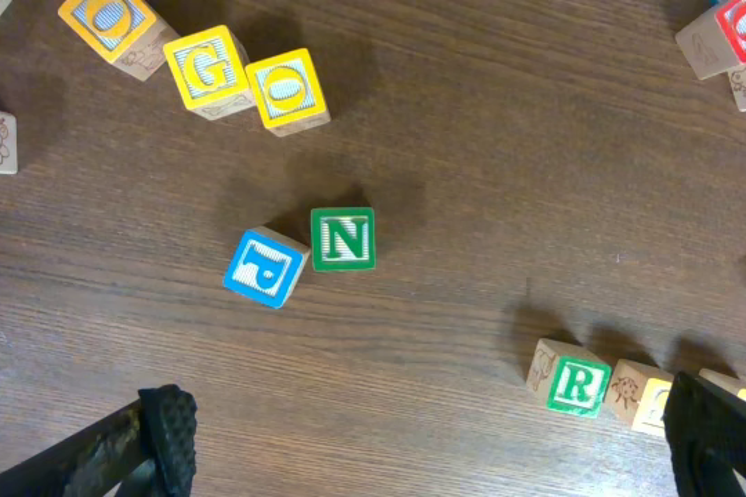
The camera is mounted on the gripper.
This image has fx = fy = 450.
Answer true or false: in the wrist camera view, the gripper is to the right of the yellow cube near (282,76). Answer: true
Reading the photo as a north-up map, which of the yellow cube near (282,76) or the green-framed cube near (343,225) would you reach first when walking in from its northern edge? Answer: the yellow cube
